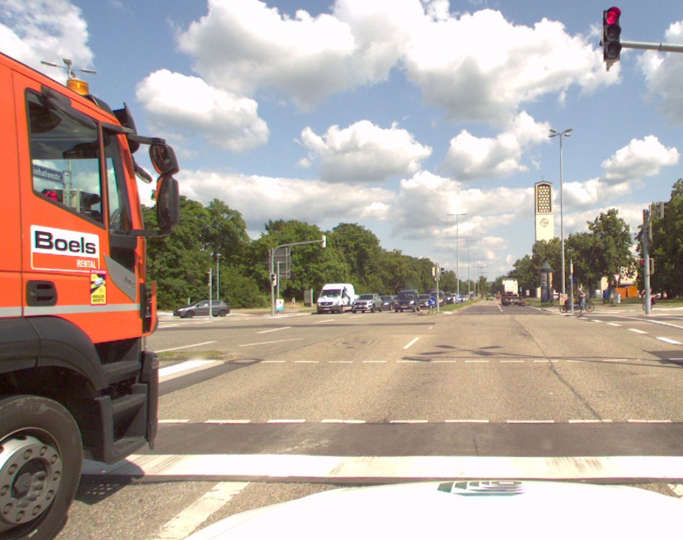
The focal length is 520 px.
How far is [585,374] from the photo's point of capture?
26.6 ft

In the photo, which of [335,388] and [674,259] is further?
[674,259]

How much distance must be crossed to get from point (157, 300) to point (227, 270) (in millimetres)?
56927

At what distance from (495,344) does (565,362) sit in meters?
3.50

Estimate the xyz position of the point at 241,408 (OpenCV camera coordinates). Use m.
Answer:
(-1.17, 1.74, 7.00)

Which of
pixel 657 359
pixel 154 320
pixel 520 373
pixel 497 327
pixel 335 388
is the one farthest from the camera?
pixel 497 327

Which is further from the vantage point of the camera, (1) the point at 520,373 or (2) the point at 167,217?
(1) the point at 520,373

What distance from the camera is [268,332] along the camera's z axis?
20.8 m

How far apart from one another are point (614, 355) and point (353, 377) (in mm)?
5589

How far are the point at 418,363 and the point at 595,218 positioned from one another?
1832 inches

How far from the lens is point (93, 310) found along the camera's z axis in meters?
4.09

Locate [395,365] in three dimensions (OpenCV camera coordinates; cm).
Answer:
(109, 183, 1012)

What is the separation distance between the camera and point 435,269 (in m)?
35.4

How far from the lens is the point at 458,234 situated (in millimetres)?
56885

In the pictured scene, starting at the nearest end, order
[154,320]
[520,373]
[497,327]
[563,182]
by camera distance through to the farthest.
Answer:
[154,320] → [520,373] → [497,327] → [563,182]

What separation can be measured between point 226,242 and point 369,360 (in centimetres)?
5847

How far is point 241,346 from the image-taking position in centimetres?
1523

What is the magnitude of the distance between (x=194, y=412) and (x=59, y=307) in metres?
3.47

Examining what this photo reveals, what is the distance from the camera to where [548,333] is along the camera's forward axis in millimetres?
15285

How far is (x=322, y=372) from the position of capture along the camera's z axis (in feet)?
31.3

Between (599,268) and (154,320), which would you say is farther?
(599,268)

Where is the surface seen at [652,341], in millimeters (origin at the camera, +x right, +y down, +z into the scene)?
(7998, 1815, 11873)

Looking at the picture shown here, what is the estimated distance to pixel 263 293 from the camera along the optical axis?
68066mm
